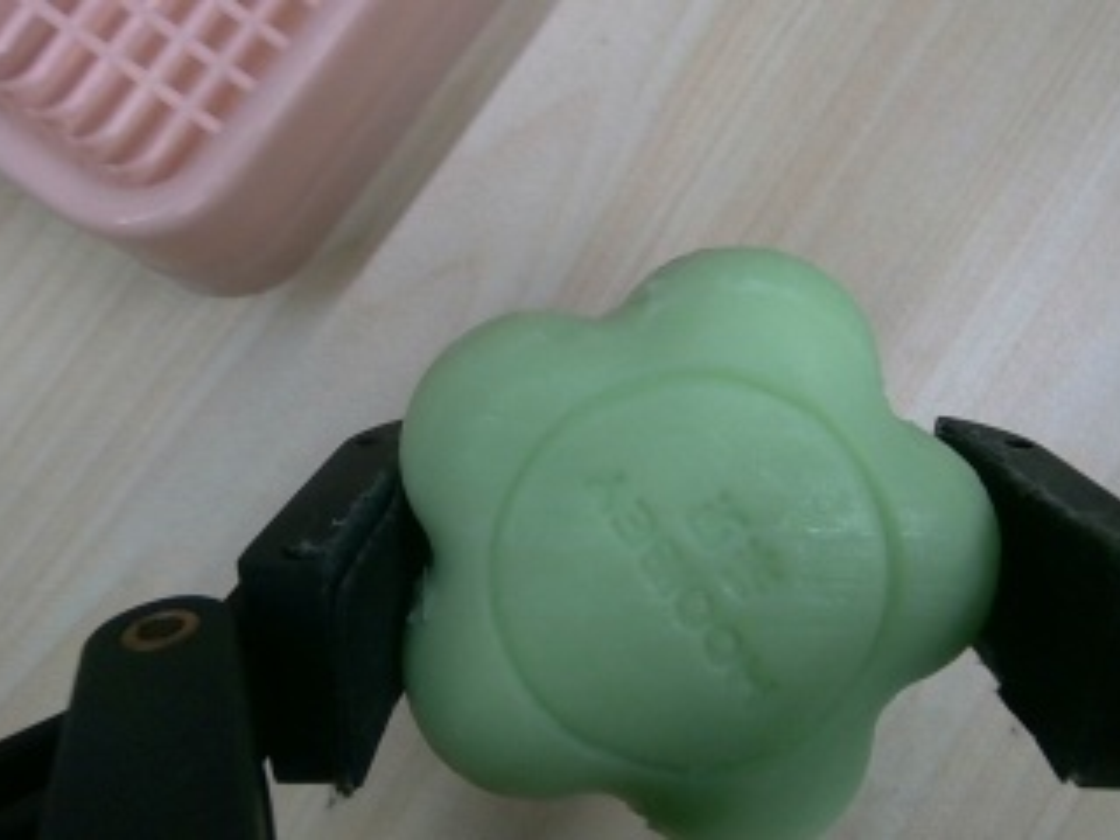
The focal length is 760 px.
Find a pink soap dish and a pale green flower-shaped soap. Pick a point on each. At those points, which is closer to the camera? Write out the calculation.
Pink soap dish: at (215, 159), depth ≈ 11.8 cm
Pale green flower-shaped soap: at (715, 537), depth ≈ 6.9 cm
Compare the depths: 6.9 < 11.8
Answer: pale green flower-shaped soap
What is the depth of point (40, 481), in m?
0.146
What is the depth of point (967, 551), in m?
0.076
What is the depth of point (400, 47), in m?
0.131
